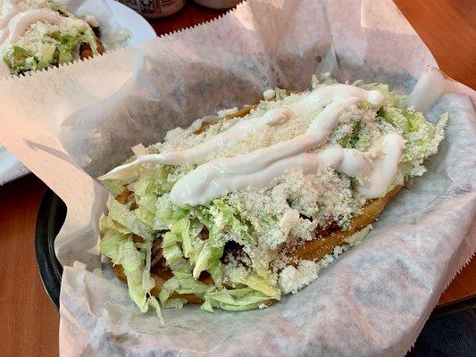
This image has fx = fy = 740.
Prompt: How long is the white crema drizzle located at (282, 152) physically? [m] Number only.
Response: 0.193

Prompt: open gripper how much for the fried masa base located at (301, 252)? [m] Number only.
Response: 0.102

